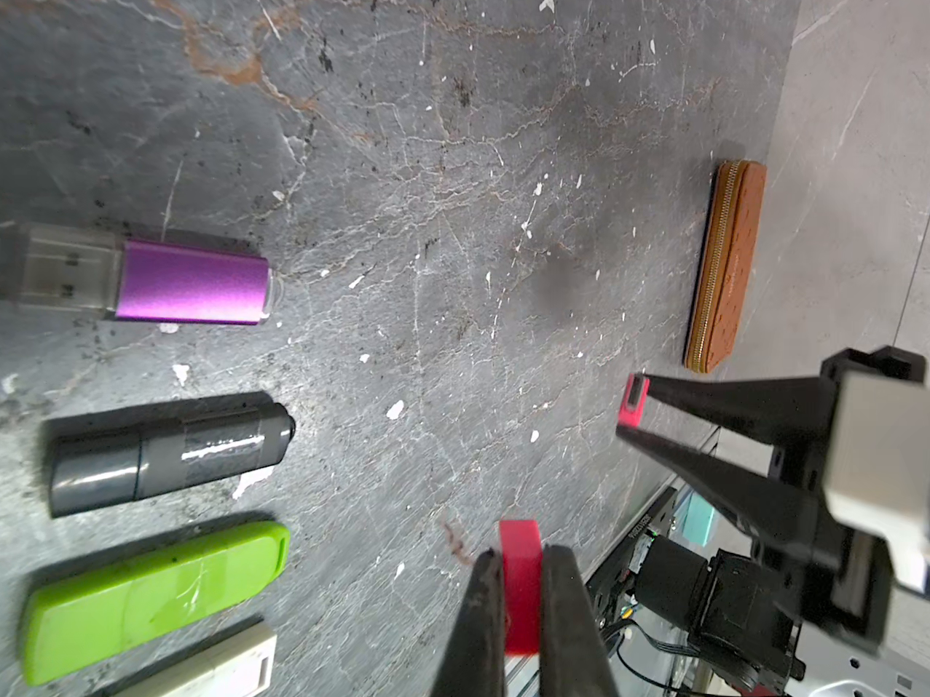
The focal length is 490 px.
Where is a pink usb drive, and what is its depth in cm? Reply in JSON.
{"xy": [135, 279], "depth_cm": 10.5}
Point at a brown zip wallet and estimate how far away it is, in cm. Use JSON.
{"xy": [733, 228], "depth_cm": 44.5}
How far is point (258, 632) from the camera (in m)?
0.154
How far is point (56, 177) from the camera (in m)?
0.097
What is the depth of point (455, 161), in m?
0.184
